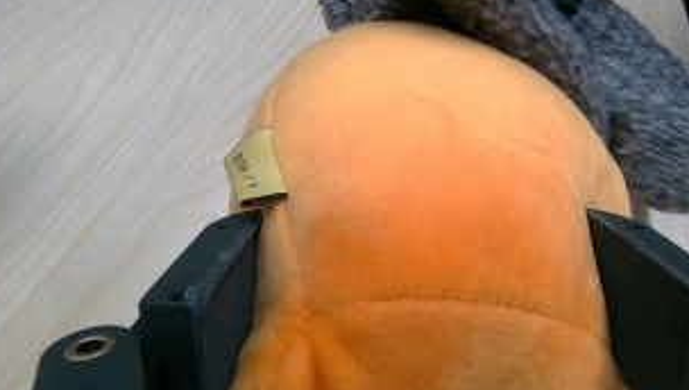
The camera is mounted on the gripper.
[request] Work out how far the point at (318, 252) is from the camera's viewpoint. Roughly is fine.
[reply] 8 cm
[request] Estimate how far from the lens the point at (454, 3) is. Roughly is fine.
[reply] 12 cm
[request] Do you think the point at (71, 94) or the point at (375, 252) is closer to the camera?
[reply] the point at (375, 252)
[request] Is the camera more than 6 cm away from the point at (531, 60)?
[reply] yes
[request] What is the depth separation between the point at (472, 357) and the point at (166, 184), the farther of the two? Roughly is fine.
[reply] 18 cm
